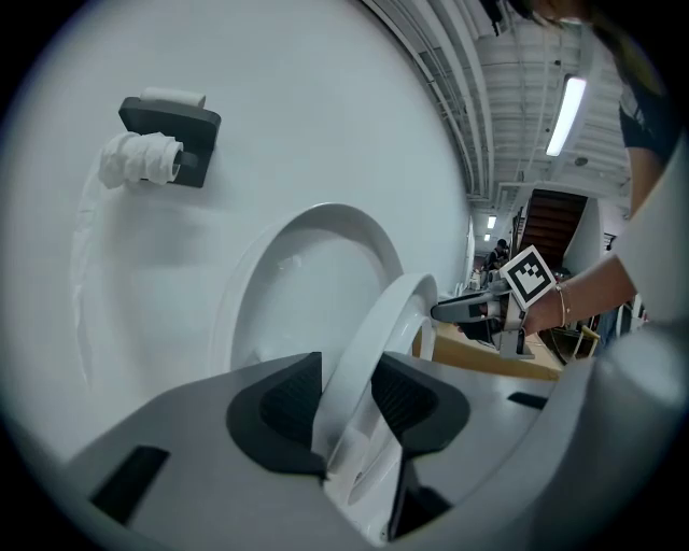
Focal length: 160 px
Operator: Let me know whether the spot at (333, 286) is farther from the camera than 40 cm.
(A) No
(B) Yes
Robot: (A) No
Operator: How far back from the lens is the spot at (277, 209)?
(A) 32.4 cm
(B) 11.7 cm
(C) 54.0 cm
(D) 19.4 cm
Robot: (A) 32.4 cm
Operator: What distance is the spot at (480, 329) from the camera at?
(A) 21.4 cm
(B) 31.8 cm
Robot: (A) 21.4 cm
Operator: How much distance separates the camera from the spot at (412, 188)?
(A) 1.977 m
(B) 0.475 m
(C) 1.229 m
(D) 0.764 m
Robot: (D) 0.764 m
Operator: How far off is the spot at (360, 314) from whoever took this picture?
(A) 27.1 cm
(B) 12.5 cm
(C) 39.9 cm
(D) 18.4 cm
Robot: (A) 27.1 cm
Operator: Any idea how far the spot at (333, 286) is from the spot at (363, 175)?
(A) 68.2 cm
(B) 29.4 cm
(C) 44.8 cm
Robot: (C) 44.8 cm
